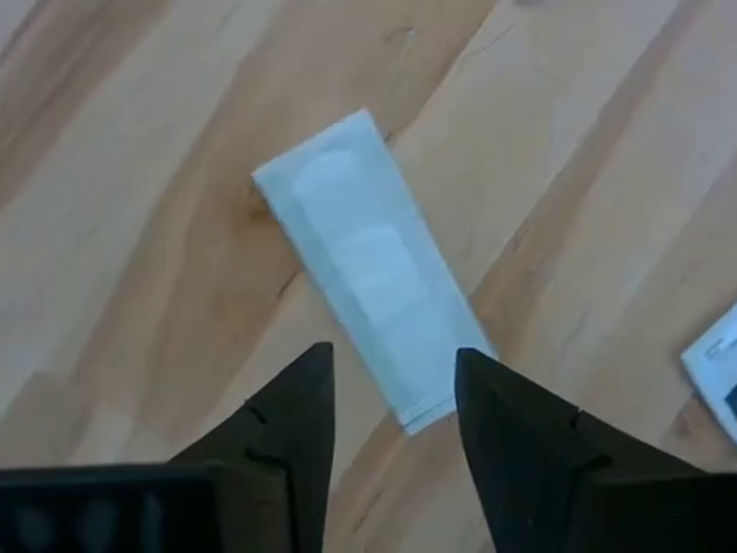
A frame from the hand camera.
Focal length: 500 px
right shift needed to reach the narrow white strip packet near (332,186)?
nope
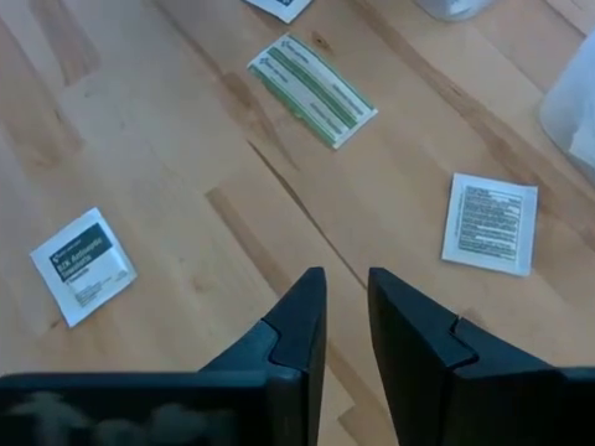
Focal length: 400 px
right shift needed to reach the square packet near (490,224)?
yep
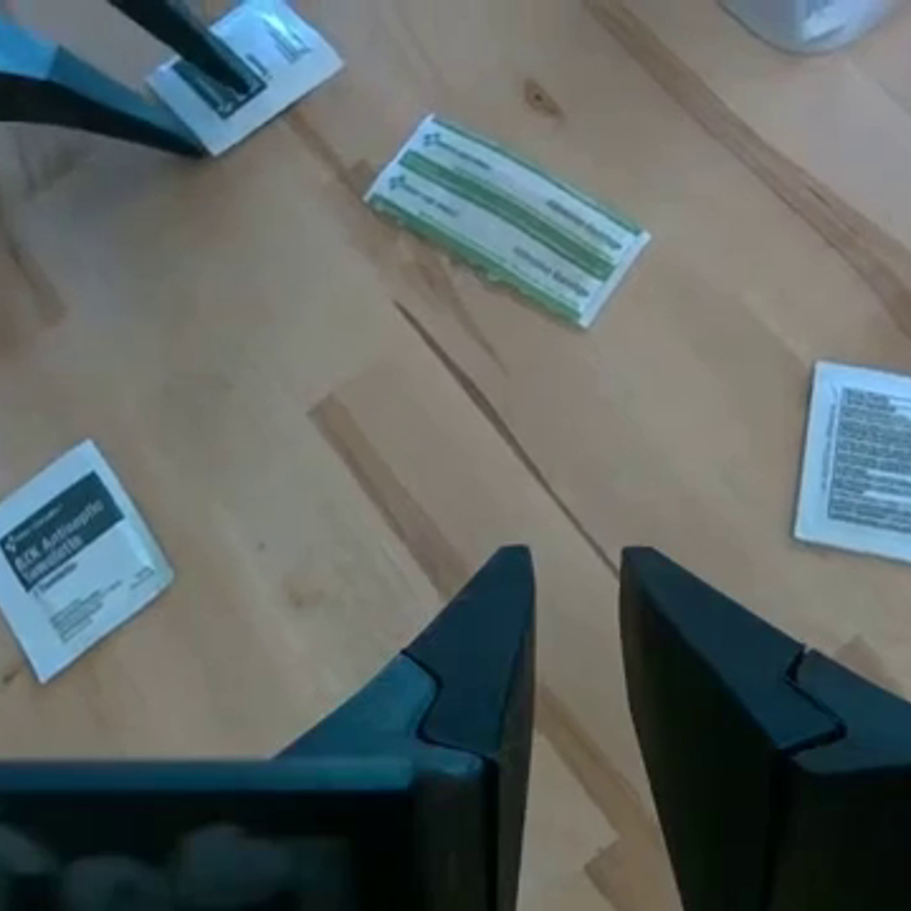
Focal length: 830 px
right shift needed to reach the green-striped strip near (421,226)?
nope
